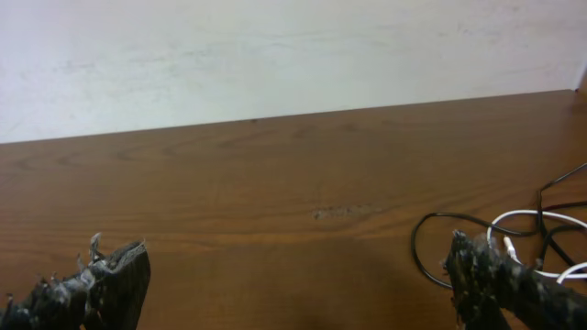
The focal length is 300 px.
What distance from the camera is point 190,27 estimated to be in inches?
20.57

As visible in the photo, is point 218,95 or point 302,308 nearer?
point 302,308

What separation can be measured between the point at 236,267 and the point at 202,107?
38.9cm

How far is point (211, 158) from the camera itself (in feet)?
1.63

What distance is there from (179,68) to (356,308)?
19.91 inches

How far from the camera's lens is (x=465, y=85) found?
1.956ft

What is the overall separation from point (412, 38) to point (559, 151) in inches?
11.52

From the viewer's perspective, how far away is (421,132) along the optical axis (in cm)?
50.3

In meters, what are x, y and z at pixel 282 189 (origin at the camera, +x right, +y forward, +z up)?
(-0.011, 0.406, -0.035)

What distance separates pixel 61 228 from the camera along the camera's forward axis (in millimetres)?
378

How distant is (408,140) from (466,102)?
0.703ft

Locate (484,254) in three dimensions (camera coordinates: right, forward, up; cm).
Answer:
(5.1, 7.8, -2.4)

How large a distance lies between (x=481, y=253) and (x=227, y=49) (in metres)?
0.54

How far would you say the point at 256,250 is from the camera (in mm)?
318

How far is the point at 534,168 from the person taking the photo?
0.39m

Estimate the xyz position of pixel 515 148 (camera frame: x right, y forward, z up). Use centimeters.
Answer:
(33.3, 43.5, 2.2)

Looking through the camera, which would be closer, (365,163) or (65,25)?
(365,163)

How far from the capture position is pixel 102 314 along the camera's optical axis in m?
0.08

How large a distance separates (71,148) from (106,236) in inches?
13.01

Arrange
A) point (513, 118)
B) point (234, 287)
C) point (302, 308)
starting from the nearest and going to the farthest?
1. point (302, 308)
2. point (234, 287)
3. point (513, 118)

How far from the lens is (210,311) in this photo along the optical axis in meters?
0.26

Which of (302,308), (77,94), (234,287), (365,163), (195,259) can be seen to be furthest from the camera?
(77,94)

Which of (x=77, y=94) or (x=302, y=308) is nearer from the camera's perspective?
(x=302, y=308)
